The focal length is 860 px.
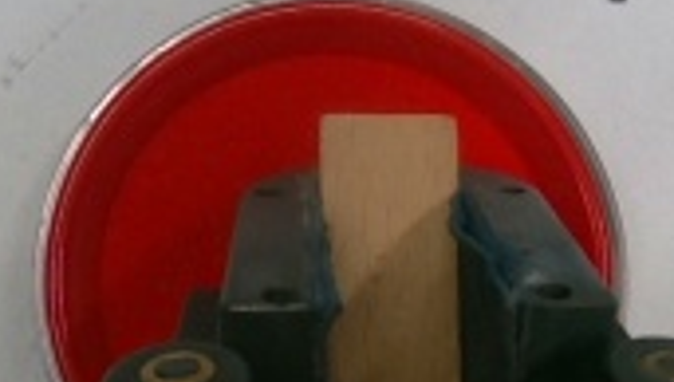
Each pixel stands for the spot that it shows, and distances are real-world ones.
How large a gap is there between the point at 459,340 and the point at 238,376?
31 millimetres

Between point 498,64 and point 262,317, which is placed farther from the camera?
point 498,64

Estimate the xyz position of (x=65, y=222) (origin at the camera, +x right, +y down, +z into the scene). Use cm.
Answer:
(-3.6, 0.4, 11.5)

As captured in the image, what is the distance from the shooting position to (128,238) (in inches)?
4.62

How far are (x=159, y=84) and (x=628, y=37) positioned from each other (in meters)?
0.07

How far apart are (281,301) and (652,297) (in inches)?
2.80

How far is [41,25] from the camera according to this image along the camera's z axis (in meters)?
0.14

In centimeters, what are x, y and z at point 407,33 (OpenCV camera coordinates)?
(1.0, -2.1, 12.0)

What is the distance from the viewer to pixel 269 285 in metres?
0.08

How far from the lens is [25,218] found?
130 mm

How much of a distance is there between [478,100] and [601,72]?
0.084ft

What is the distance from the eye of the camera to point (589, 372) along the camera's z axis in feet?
0.26

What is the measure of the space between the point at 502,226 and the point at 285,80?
4.4cm

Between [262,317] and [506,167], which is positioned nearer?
[262,317]

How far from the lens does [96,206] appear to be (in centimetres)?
11.7

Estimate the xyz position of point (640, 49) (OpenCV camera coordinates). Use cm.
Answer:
(4.7, -2.1, 13.5)

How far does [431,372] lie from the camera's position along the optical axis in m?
0.10

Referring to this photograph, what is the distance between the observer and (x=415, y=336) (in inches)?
3.76

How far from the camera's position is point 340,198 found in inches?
3.75

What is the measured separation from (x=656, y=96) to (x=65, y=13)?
92 millimetres

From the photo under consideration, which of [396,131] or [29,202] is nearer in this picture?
[396,131]
